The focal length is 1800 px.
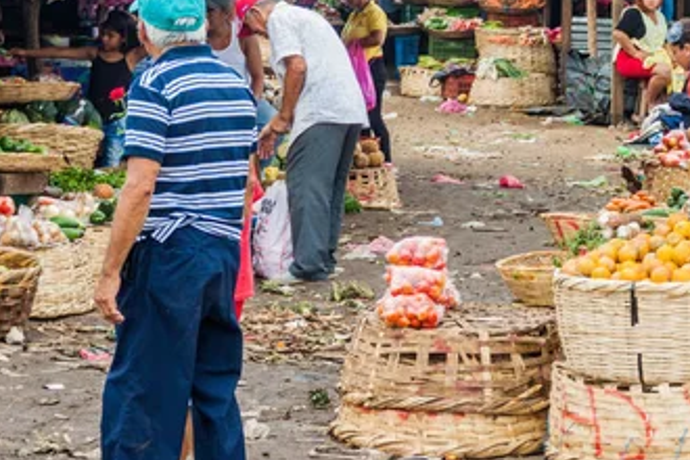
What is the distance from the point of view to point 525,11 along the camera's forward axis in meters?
24.7

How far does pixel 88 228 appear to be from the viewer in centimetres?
1131

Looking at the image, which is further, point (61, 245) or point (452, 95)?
point (452, 95)

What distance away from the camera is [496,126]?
22.1m

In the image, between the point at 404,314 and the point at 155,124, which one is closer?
the point at 155,124

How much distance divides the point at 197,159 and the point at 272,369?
382 cm

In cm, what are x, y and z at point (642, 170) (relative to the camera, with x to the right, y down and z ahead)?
(246, -49, 1492)

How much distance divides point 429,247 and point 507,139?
1308 centimetres

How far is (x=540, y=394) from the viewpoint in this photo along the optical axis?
7.65 metres

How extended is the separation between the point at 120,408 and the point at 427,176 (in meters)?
11.8

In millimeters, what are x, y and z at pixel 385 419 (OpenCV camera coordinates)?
(170, 791, 7585)

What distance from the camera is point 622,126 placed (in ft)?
71.4

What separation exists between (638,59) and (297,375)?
459 inches

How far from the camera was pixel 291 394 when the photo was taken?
8.85 meters

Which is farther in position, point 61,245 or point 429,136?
point 429,136

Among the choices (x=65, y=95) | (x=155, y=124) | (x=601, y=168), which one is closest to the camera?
(x=155, y=124)

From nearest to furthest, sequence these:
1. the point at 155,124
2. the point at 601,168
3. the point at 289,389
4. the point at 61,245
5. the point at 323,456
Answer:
the point at 155,124
the point at 323,456
the point at 289,389
the point at 61,245
the point at 601,168

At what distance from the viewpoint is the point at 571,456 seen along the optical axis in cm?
721

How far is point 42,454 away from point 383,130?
859 centimetres

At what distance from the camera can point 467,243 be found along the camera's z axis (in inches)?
536

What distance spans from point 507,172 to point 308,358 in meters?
8.54

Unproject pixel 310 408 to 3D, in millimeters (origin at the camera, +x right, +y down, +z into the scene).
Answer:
(-162, 839, 8512)

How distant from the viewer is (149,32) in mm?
5796
